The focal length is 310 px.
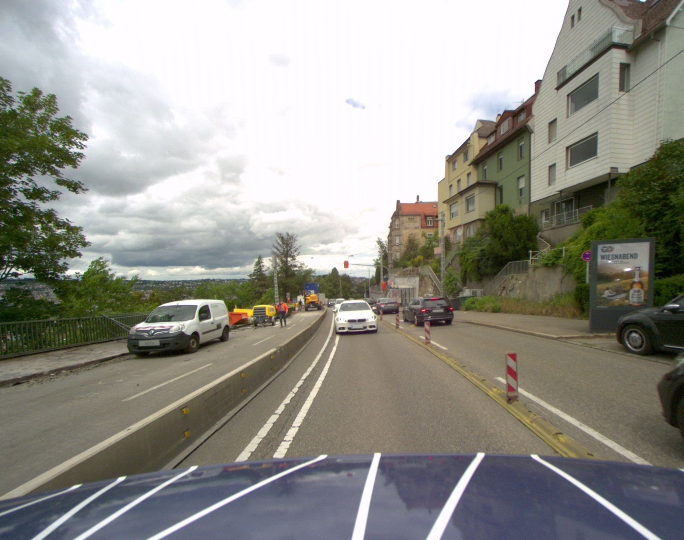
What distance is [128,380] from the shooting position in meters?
7.69

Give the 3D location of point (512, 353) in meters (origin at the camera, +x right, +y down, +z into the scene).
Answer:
(4.41, 2.13, 7.20)

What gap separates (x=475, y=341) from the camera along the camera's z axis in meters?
9.50

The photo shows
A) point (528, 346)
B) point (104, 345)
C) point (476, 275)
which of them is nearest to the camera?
point (528, 346)

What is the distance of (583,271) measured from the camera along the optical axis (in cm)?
1279

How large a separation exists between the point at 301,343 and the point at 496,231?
17.4 meters

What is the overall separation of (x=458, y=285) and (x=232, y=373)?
72.1 ft

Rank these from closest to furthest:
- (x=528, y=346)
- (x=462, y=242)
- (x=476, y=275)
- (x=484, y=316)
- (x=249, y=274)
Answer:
(x=528, y=346)
(x=484, y=316)
(x=476, y=275)
(x=462, y=242)
(x=249, y=274)

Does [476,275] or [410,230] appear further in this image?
[410,230]

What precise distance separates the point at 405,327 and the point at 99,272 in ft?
72.2

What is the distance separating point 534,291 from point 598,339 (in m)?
10.1

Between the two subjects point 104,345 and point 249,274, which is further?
point 249,274

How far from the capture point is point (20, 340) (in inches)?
411

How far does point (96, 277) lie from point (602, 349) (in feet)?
92.4

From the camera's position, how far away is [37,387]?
25.1 feet

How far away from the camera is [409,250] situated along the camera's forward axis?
2248 inches

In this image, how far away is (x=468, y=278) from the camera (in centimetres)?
2672

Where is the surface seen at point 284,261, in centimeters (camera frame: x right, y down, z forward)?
(-1205, -158, 6917)

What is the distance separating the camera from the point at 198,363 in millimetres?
9289

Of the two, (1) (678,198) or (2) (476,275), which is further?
(2) (476,275)

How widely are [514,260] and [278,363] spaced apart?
19.4m

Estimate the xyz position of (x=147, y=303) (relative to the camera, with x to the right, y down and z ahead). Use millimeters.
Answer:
(-16679, 3069, 28862)

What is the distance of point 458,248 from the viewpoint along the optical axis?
33.4 m
